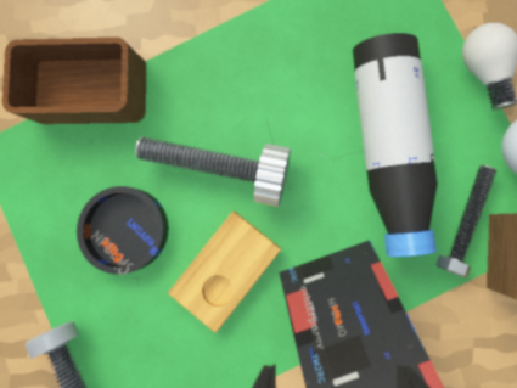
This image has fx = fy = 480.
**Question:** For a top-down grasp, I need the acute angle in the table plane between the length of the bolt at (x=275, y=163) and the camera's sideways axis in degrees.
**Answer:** 12

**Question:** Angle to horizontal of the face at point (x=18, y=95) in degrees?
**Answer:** 90

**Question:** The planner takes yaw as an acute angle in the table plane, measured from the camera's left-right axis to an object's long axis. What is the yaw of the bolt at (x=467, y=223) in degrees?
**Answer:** 68

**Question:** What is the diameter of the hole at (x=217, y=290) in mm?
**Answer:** 20

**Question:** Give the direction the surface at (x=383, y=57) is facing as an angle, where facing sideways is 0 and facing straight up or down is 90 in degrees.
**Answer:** 75

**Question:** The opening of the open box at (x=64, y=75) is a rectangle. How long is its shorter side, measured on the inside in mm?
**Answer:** 41

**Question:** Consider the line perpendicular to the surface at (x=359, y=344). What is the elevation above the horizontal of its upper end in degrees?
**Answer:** 39

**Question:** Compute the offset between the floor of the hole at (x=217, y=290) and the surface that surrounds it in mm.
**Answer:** 6

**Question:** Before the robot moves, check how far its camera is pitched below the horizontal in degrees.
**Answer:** 83

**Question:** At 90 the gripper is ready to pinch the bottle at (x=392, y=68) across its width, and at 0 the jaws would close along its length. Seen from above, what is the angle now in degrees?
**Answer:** 84

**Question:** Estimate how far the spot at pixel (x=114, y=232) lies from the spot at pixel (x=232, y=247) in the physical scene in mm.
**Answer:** 83

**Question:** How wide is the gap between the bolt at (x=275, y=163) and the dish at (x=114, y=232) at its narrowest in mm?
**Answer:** 19

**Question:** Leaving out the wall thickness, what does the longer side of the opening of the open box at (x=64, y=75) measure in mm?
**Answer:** 73

